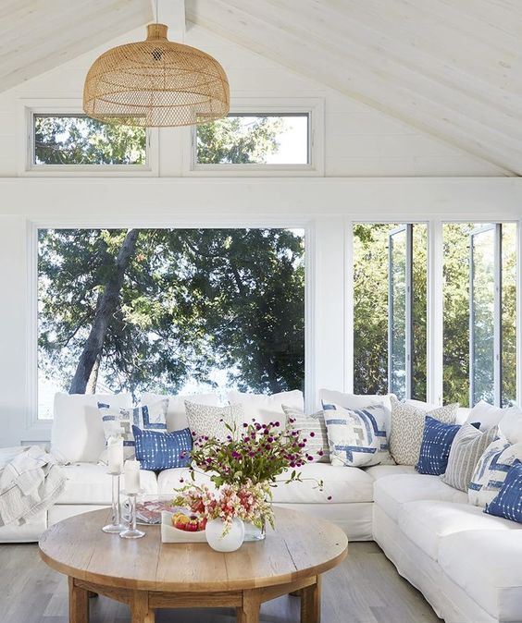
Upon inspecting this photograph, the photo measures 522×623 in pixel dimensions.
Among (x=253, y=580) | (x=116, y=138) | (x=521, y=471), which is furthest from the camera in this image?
(x=116, y=138)

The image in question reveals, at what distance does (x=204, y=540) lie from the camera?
3684 millimetres

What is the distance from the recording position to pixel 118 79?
3.96 m

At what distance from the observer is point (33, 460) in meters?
5.22

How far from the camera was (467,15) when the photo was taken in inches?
159

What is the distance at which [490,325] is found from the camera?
659 cm

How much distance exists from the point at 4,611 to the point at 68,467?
1528 millimetres

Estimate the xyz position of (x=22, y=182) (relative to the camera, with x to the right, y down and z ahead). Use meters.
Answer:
(-1.85, -1.00, 6.37)

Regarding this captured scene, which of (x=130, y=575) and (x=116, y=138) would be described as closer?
(x=130, y=575)

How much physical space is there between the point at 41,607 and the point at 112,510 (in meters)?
0.57

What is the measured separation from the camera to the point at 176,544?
3.65 m

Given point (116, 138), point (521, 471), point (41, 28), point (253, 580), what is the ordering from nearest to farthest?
point (253, 580), point (521, 471), point (41, 28), point (116, 138)

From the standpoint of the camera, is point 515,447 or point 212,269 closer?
point 515,447

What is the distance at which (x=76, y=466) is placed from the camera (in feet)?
17.8

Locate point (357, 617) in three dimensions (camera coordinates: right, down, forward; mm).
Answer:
(454, 1441, 3861)

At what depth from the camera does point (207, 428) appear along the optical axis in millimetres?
5594

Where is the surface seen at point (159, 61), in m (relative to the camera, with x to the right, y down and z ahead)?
(-0.47, -1.15, 3.78)

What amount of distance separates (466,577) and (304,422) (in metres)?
2.42

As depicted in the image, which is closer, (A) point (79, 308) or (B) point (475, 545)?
(B) point (475, 545)

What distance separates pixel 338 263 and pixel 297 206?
0.56 meters

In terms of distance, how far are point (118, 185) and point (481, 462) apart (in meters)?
3.54

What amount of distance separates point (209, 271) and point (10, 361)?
67.4 inches

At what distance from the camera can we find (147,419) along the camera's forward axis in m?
5.61
